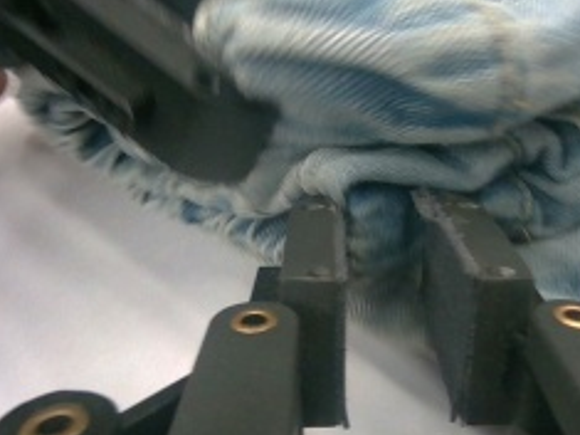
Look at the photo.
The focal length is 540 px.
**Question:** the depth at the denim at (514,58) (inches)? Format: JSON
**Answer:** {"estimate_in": 3.7}

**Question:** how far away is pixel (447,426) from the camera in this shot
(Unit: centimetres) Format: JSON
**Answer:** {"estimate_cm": 10.8}

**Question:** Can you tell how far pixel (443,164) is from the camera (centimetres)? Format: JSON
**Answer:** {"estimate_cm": 9.5}

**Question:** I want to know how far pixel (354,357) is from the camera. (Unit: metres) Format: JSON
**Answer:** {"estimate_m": 0.116}

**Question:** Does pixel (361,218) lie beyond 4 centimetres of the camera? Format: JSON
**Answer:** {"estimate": true}

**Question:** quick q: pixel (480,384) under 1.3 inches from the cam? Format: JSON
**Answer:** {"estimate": false}

